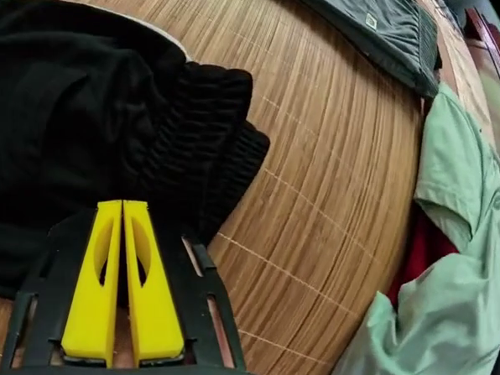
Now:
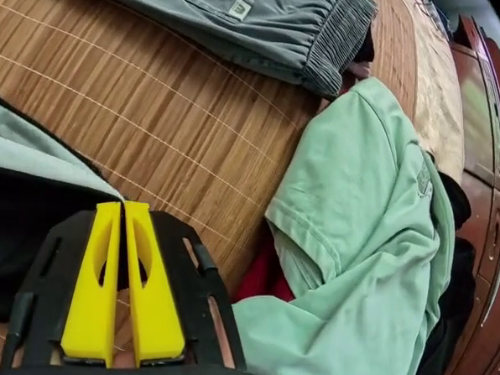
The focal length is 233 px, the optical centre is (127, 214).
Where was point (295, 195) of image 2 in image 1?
[437, 175]
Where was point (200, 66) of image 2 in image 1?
[362, 65]
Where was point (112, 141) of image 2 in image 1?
[327, 118]
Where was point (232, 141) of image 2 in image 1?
[391, 131]
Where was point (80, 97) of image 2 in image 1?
[294, 71]
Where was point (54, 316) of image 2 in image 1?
on the gripper
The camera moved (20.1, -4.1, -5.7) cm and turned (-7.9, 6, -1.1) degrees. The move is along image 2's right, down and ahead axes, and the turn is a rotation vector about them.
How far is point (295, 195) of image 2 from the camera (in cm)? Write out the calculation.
Same point in image 1: (437, 175)
Lens distortion: too large to triangulate
Depth by eye: about 20.9 cm
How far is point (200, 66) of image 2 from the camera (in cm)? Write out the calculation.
Same point in image 1: (362, 65)
Lens distortion: too large to triangulate
Depth by eye: about 22.1 cm
